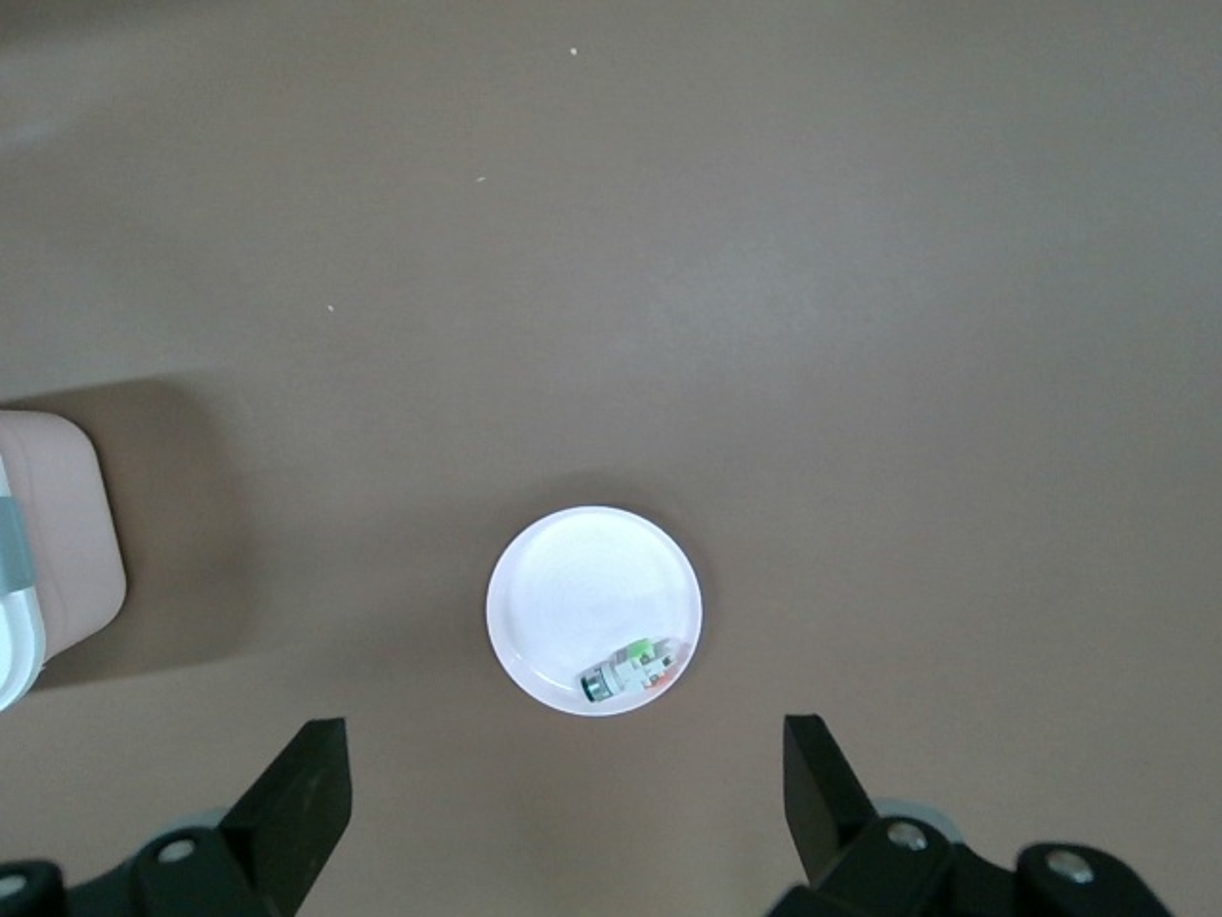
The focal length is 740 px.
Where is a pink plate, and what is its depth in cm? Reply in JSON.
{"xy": [592, 608], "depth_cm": 64.4}
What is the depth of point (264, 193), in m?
0.618
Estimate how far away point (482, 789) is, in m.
0.668
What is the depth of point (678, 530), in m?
0.640
